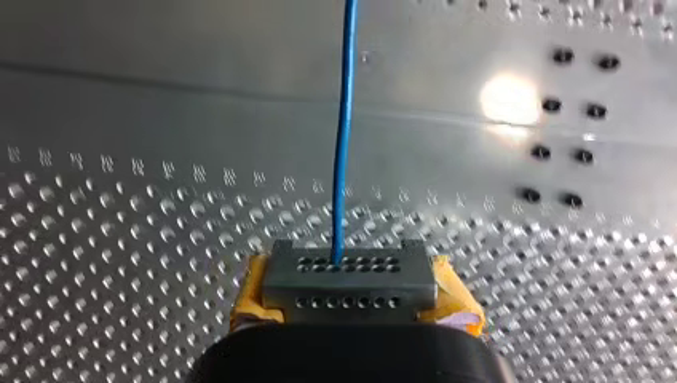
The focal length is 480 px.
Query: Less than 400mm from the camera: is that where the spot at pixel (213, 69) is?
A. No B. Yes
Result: B
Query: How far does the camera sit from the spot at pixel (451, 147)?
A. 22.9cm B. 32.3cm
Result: B
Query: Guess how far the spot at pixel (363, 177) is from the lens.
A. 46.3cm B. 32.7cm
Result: B
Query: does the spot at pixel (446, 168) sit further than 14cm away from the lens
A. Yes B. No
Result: A
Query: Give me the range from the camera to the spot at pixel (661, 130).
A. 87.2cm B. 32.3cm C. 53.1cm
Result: B
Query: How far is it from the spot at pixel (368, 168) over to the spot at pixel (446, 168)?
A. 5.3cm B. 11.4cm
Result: A
